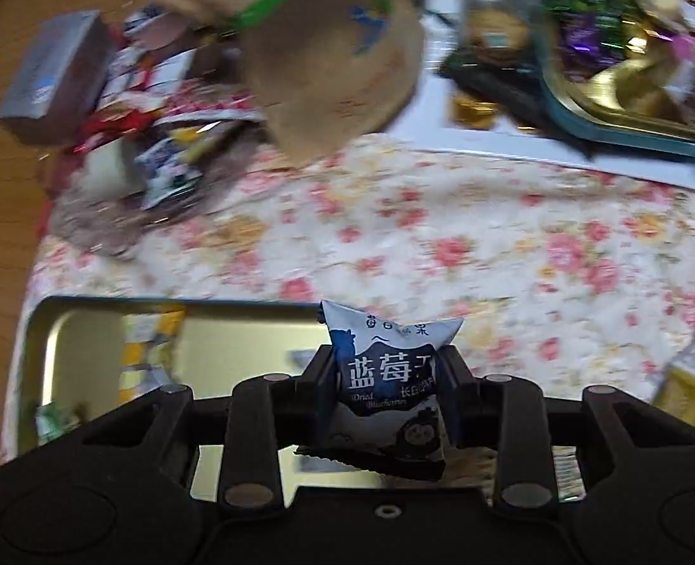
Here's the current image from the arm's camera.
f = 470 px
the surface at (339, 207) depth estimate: 0.311 m
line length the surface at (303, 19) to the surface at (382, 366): 0.232 m
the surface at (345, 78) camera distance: 0.296 m
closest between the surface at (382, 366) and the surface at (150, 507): the surface at (150, 507)
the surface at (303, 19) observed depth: 0.264 m
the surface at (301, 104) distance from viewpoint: 0.302 m
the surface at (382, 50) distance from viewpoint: 0.299 m
